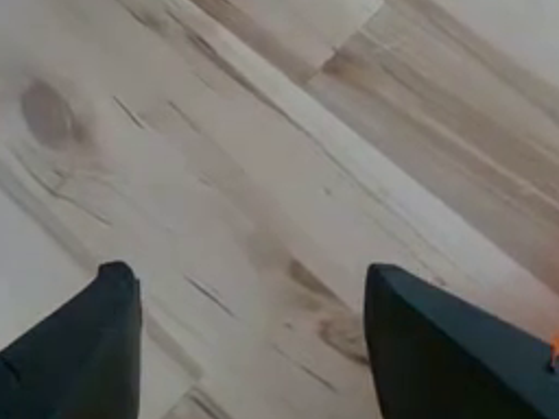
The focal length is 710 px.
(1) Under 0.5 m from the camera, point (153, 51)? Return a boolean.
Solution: True
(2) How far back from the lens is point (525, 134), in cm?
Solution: Point (525, 134) sits about 23.3 cm away.
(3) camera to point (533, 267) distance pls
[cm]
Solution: 22.2 cm or so.
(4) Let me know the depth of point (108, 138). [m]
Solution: That's 0.238 m.
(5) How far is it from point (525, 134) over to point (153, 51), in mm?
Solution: About 127 mm apart.
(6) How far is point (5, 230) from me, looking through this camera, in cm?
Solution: It's roughly 23.0 cm from the lens.
